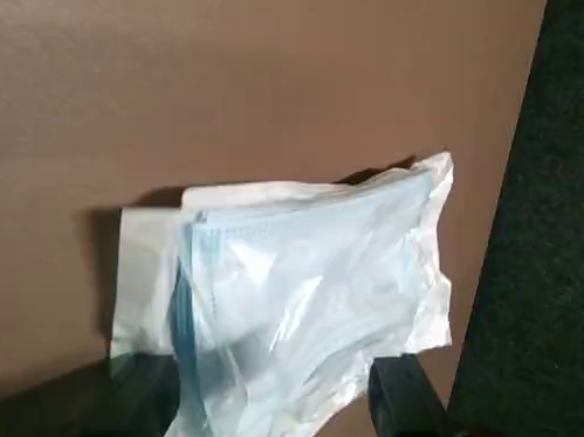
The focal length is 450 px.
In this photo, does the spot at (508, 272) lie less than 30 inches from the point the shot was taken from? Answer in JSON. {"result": true}
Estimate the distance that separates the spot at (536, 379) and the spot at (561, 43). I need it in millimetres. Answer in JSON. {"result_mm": 428}
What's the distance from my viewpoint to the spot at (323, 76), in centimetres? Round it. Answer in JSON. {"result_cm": 21}
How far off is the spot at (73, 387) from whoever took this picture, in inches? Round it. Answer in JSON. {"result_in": 6}
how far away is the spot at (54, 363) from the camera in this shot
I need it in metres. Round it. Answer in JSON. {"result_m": 0.14}
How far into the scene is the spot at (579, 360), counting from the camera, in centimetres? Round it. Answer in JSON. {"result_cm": 56}
